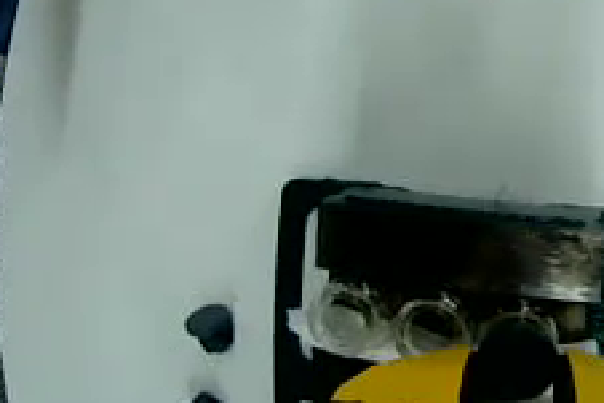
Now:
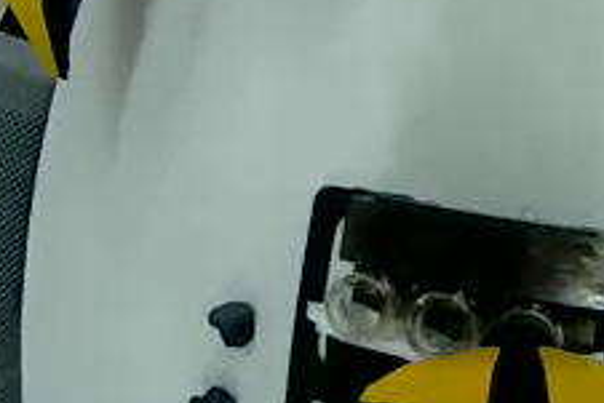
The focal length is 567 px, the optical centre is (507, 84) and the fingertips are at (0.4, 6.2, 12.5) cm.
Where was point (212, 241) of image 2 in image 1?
[176, 238]
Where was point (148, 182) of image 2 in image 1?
[106, 182]
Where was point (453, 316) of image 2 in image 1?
[442, 319]
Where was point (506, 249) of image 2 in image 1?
[485, 241]
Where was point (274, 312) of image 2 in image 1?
[252, 314]
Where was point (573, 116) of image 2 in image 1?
[540, 84]
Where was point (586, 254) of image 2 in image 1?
[573, 247]
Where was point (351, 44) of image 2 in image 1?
[299, 15]
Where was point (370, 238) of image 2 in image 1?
[344, 240]
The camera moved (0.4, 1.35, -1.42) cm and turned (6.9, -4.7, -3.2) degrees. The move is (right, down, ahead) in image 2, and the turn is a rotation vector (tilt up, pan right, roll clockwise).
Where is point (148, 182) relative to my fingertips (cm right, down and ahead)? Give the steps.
Same point in image 1: (106, 182)
Lens distortion: large, but it has little effect on this depth
Corrected for the turn = (106, 182) rotated by (-6.9, 4.7, 3.2) degrees = (157, 226)
Disparity in y = 226 − 182 = 44 px
Pixels from centre = 226 − 84 = 142 px
Depth = (focal length × move down − pixels from centre × move ahead) / disparity = (567 × 1.35 − 142 × (-1.42)) / 44 = (765.45 − (-201.64)) / 44 = 967.09 / 44 = 22.0 cm
Right of the camera ≈ -16.5 cm
Down from the camera ≈ 4.5 cm
From the fingertips = (right, down, depth) − fingertips = (-16.5, 4.5, 22.0) − (0.4, 6.2, 12.5) = (-16.9, -1.7, 9.5) cm
Between the fingers? no
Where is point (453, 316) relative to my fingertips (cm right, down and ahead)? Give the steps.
Same point in image 1: (442, 319)
Lens distortion: large, but it has little effect on this depth
Corrected for the turn = (442, 319) rotated by (-6.9, 4.7, 3.2) degrees = (471, 399)
Disparity in y = 399 − 316 = 83 px
Pixels from centre = 399 − 84 = 315 px
Depth = (focal length × move down − pixels from centre × move ahead) / disparity = (567 × 1.35 − 315 × (-1.42)) / 83 = (765.45 − (-447.3)) / 83 = 1212.75 / 83 = 14.6 cm
Right of the camera ≈ -1.5 cm
Down from the camera ≈ 6.4 cm
From the fingertips = (right, down, depth) − fingertips = (-1.5, 6.4, 14.6) − (0.4, 6.2, 12.5) = (-1.9, 0.2, 2.1) cm
Between the fingers? no
